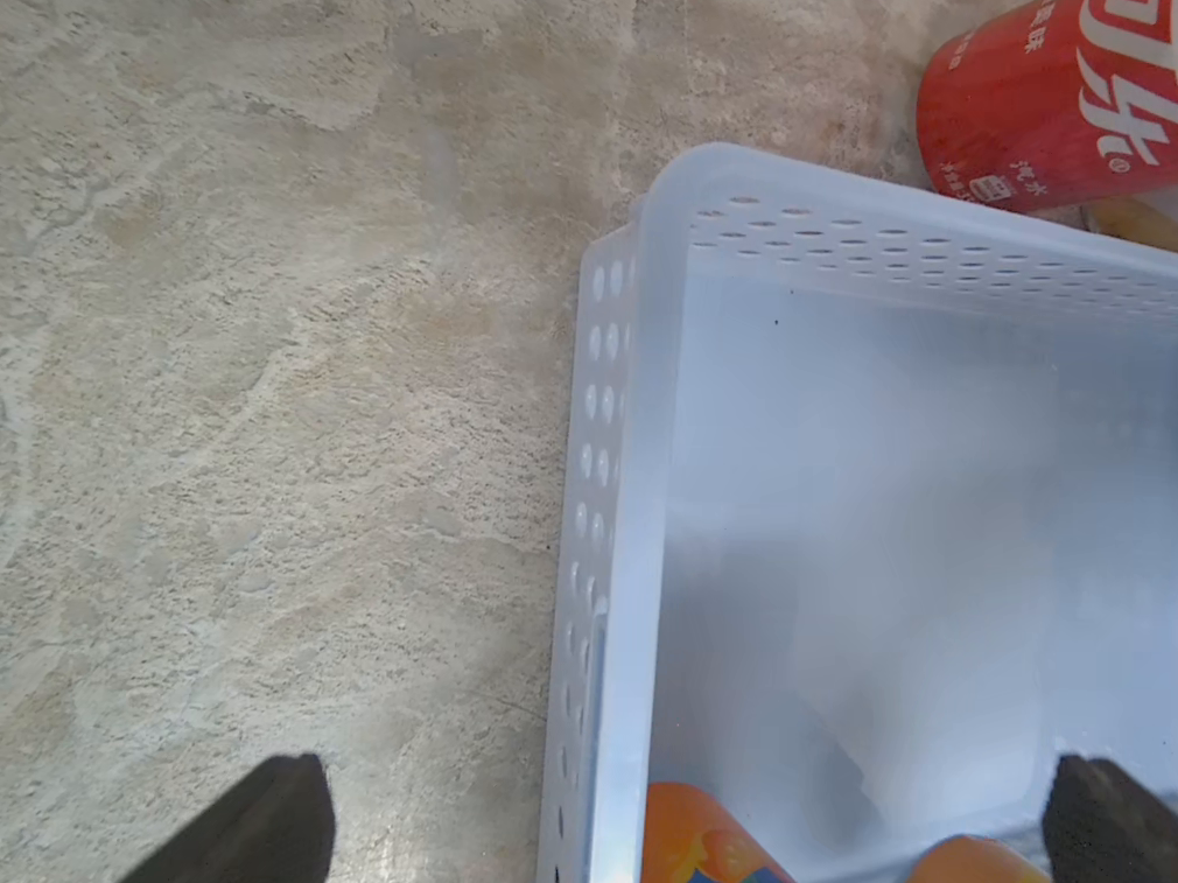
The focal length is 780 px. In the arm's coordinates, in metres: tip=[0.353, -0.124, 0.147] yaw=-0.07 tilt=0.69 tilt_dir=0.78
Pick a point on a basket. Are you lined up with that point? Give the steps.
Basket: at (975, 464)
Spot straight below the gripper: (460, 554)
Error right in the picture ~ 0.188 m
Error up in the picture ~ 0.012 m
Picture right, in the arm's axes = (cos(yaw), sin(yaw)) = (cos(-0.07), sin(-0.07)) = (0.998, -0.070)
Picture up, in the arm's axes = (-sin(yaw), cos(yaw)) = (0.070, 0.998)
Move = error right * picture right + error up * picture up = 0.188 * (0.998, -0.070) + 0.012 * (0.070, 0.998) = (0.188, -0.001) m
Goal = tip + move = (0.353, -0.124) + (0.188, -0.001) = (0.541, -0.125) m
Length of the move = sqrt(0.188**2 + (-0.001)**2) = 0.188 m
Lined up (within 0.02 m)? 0.188 >= 0.02, so no
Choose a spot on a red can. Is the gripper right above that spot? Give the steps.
Red can: at (1170, 70)
Spot straight below the gripper: (460, 554)
Error right in the picture ~ 0.153 m
Error up in the picture ~ 0.117 m
Picture right, in the arm's axes = (cos(yaw), sin(yaw)) = (cos(-0.07), sin(-0.07)) = (0.998, -0.070)
Picture up, in the arm's axes = (-sin(yaw), cos(yaw)) = (0.070, 0.998)
Move = error right * picture right + error up * picture up = 0.153 * (0.998, -0.070) + 0.117 * (0.070, 0.998) = (0.161, 0.106) m
Goal = tip + move = (0.353, -0.124) + (0.161, 0.106) = (0.514, -0.018) m
Length of the move = sqrt(0.161**2 + 0.106**2) = 0.193 m
Lined up (within 0.02 m)? 0.193 >= 0.02, so no
